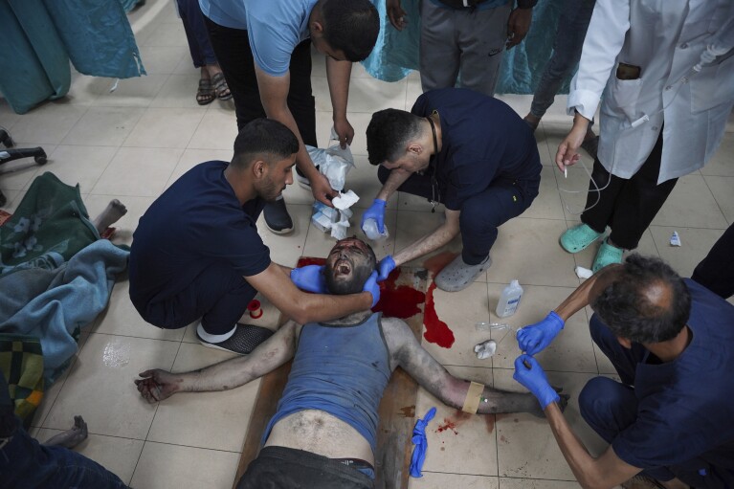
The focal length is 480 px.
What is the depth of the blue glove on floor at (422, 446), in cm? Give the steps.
Endpoints: (430, 408), (415, 478)
True span ≈ 28.8 cm
Span in the image = √((430 - 415)² + (478 - 408)²) = 72 px
Distance from the camera = focal length · true span / span in the image = 480 · 28.8 / 72 = 192.0 cm
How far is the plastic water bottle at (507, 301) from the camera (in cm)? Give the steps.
Endpoints: (517, 280), (501, 318)
True span ≈ 19.6 cm
Span in the image = √((517 - 501)² + (318 - 280)²) = 41 px
Distance from the camera = focal length · true span / span in the image = 480 · 19.6 / 41 = 229.5 cm
